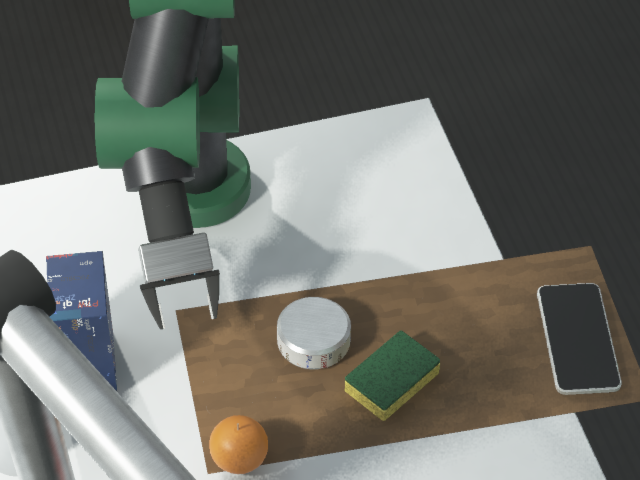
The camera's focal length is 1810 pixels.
Query: What's the distance from my viewpoint to the box @ (84, 307) (m)?
Result: 1.95 meters
Query: Give me the depth of the sponge @ (392, 375). I need it in m.
Result: 2.05 meters
Query: What distance separates the can @ (313, 333) from the camera (m)?
Result: 2.08 meters
Query: Could you estimate how far the phone @ (578, 339) is from the camera (m)?
Result: 2.11 meters
Query: Work out how far the surface at (462, 222) is from the camera's viewpoint. I need it in m.
Result: 2.23 meters
